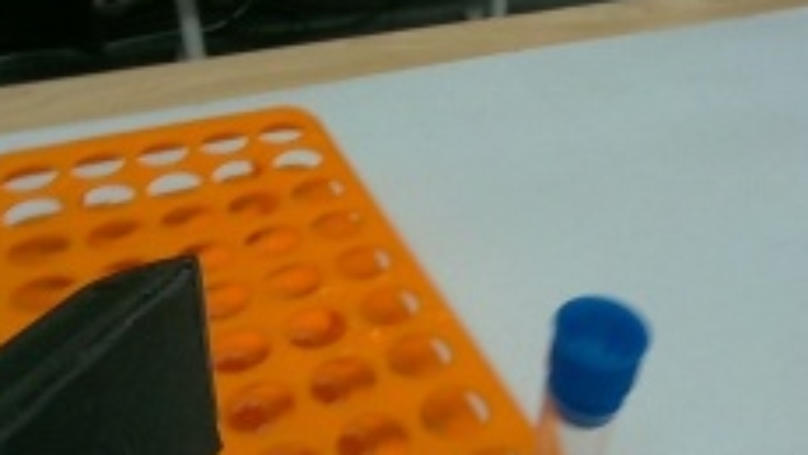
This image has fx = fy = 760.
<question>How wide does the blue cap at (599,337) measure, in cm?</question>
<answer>1.4</answer>
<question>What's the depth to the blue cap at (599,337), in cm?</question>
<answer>12.5</answer>
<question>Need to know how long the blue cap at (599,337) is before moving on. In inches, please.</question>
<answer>0.9</answer>
